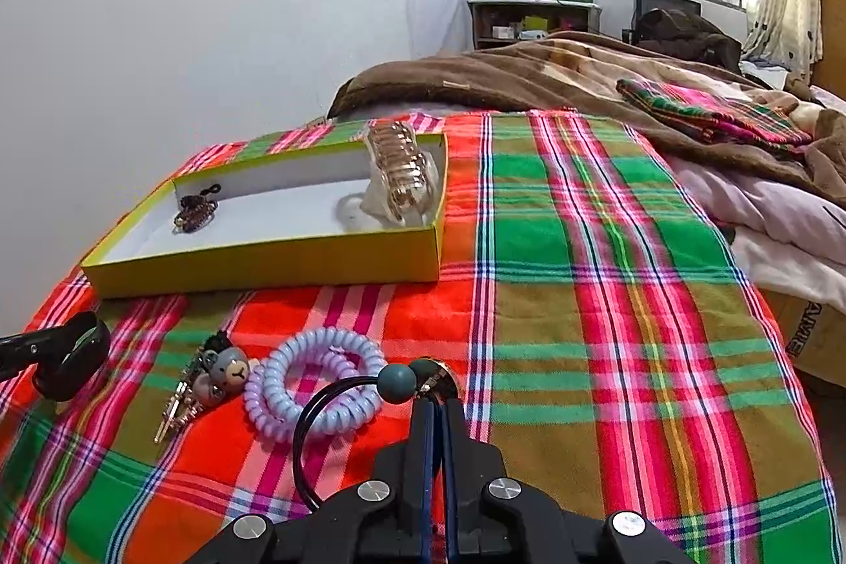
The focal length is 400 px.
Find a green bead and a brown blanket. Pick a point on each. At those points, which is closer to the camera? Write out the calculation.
Green bead: at (397, 384), depth ≈ 12.4 cm
Brown blanket: at (566, 78), depth ≈ 63.4 cm
Depths: 12.4 < 63.4
Closer to the camera: green bead
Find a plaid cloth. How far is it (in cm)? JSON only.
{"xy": [602, 331], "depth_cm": 17.5}
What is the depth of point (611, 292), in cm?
19.1
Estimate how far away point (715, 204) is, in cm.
41.0
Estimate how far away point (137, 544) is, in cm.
10.7
